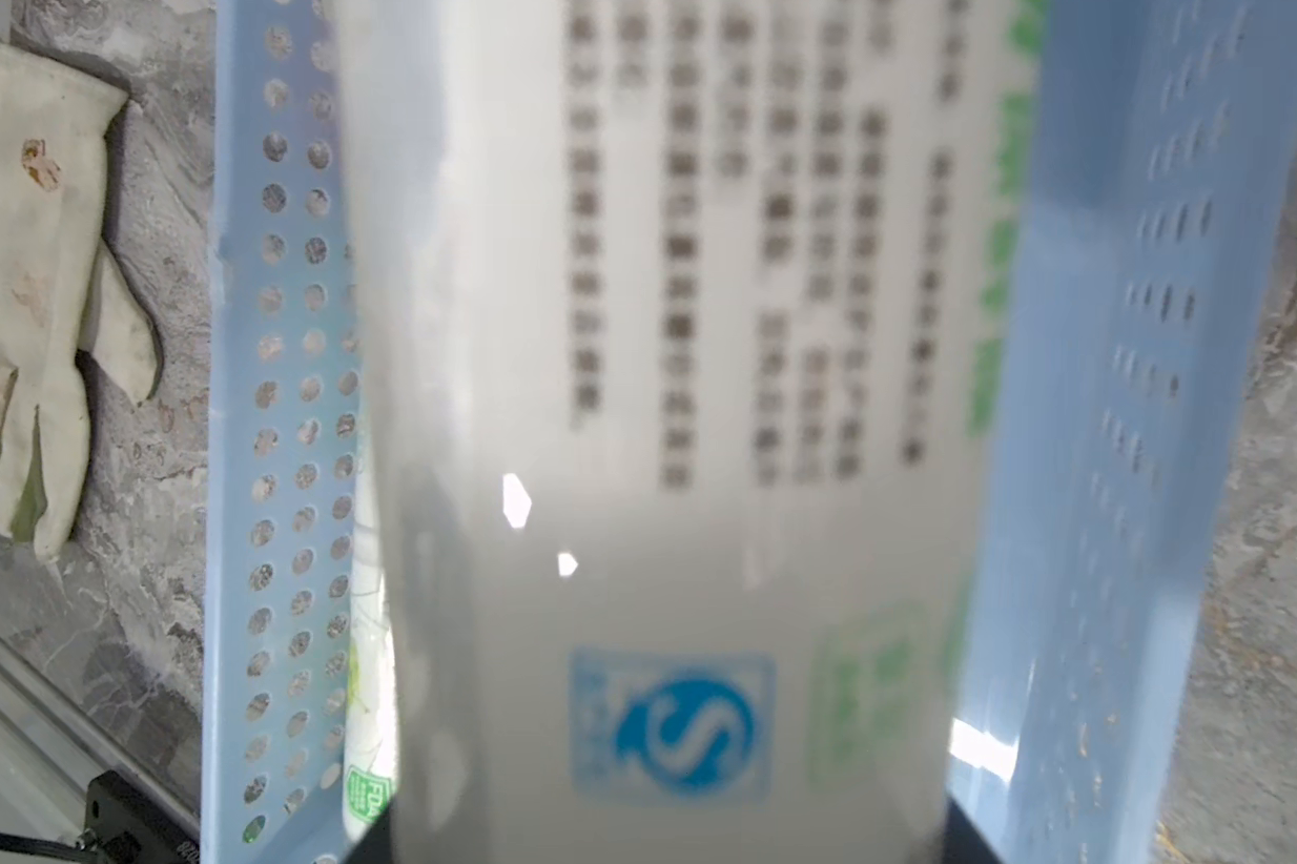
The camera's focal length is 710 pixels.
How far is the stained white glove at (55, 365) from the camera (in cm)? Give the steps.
True size ≈ 24.2 cm
Edges: (37, 553), (83, 75)
Apparent size = √((83 - 37)² + (553 - 75)²) = 480 px
Distance = focal length · true size / apparent size = 710 · 24.2 / 480 = 35.8 cm
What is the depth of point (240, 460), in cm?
22.4
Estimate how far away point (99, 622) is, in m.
0.392
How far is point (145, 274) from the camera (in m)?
0.353
